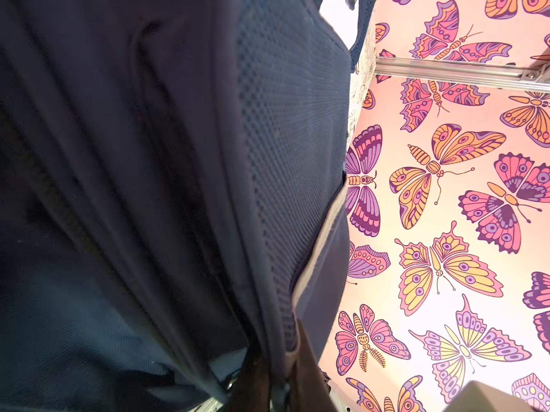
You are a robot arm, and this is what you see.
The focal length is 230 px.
In this picture, how far from the camera is the spot at pixel (407, 139)? A rough figure will do.
671 mm
Could you tell me how far apart the spot at pixel (464, 253) and the spot at pixel (368, 256) really are? A rough figure will do.
237 mm
More than 300 mm between the camera and the spot at pixel (498, 157)? (yes/no)
yes
If I drew a straight line from the spot at pixel (498, 157) to the spot at pixel (398, 42), how long would it be? A rough figure will do.
386 mm
What's the distance to the spot at pixel (420, 53) from the camera position? A rough figure will do.
617 mm
Checking: how far is the spot at pixel (398, 42) from my camera right now? A rough figure will do.
608 mm
What's the z-distance of the spot at pixel (464, 253) from the camera? A rough figure will do.
588 mm
does the camera sit more than 360 mm from the spot at pixel (368, 256)
(yes/no)
yes
